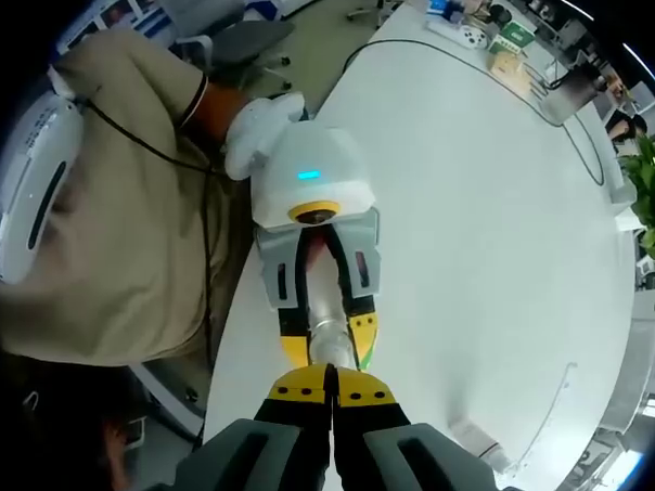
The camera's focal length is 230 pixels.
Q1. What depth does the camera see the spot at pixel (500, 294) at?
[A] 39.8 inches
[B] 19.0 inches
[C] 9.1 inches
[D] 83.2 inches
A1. C

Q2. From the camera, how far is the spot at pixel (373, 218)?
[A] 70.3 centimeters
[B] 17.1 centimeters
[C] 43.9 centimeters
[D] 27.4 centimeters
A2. B

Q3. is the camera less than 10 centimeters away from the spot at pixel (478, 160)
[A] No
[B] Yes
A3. A

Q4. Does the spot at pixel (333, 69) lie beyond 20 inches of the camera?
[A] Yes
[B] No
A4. A

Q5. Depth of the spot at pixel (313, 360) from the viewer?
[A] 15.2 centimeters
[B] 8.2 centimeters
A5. A

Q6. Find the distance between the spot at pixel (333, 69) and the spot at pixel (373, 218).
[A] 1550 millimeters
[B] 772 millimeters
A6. A

